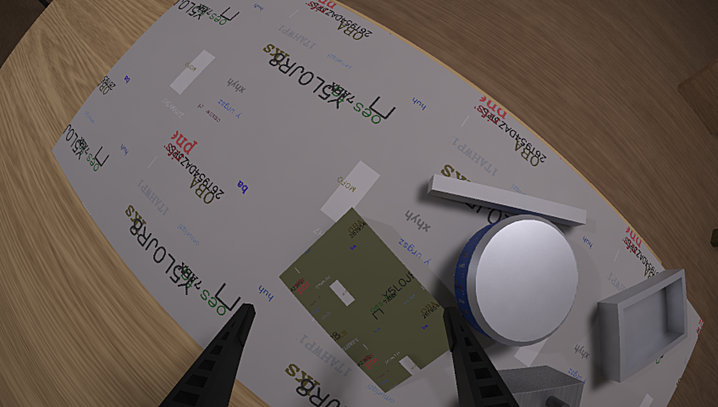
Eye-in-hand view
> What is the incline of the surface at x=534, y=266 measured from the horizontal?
0°
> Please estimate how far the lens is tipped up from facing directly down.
11°
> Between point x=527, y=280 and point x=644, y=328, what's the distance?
17.1 cm
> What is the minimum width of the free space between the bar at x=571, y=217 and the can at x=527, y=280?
0.7 cm
